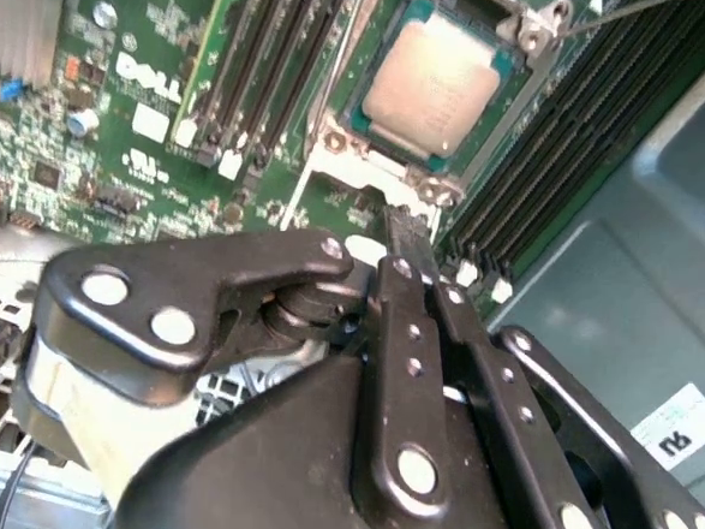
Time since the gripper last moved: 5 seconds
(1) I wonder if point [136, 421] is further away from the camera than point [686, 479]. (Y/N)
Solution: N
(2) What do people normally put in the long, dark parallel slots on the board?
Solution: Memory (RAM) modules.
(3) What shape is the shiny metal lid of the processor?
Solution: It is roughly square with rounded corners.
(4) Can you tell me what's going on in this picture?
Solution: A black robotic gripper is held over a green computer circuit board inside a metal case, with its tip near a processor socket.
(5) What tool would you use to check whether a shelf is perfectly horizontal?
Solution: A spirit level.
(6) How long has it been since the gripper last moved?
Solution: 5 seconds.
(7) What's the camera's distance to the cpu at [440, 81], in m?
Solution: 0.180
